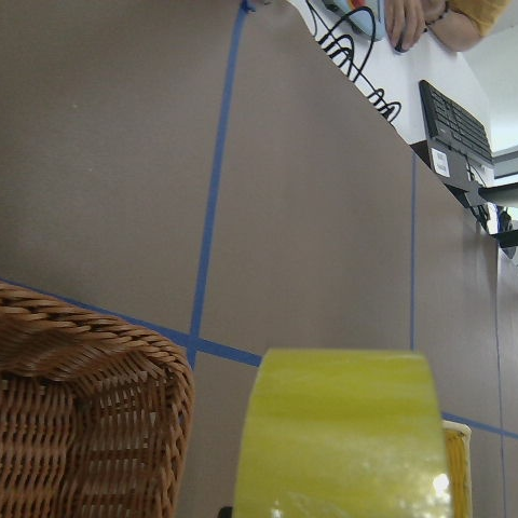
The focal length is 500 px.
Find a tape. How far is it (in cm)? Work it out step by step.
Pixel: (344, 432)
Endpoints: (243, 433), (442, 433)
Size in the image = 442 − 243 = 199 px
Physical size ≈ 5.4 cm
Distance = focal length × physical size / size in the image = 500 × 5.4 / 199 = 13.6 cm
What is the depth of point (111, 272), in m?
0.343
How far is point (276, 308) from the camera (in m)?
0.479
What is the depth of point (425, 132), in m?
1.158
